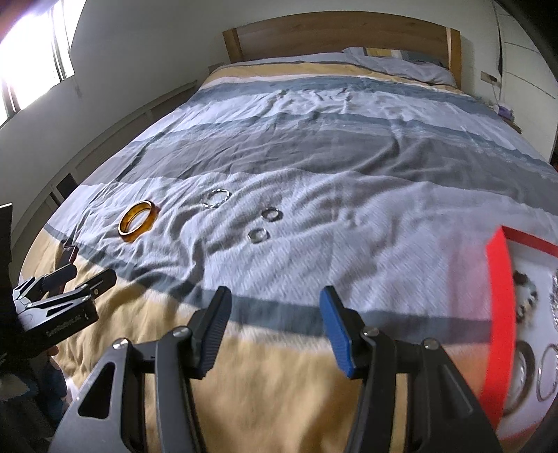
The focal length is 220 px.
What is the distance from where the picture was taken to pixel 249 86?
86.4 cm

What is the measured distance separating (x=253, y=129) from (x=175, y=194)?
8.95 inches

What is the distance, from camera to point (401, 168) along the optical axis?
0.826 ft

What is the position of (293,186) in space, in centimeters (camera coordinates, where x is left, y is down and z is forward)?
(-2.1, -6.0, 25.9)

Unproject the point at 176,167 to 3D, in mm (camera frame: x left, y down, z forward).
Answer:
(194, -131, 370)

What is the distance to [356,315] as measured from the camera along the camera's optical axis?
3.47 inches

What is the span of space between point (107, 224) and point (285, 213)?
31.3 cm

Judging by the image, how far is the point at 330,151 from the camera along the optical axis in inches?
11.93

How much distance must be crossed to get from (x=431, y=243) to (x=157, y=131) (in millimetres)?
842

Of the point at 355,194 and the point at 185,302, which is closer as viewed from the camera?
the point at 185,302

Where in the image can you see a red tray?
(500, 313)

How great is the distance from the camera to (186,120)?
2.061 ft

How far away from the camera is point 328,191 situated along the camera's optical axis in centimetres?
24.2

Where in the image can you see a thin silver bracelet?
(216,198)

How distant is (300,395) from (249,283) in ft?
0.34

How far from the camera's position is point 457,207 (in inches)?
7.47

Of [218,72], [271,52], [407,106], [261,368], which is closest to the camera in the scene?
[261,368]

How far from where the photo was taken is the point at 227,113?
1.857ft

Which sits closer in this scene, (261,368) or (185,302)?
(261,368)
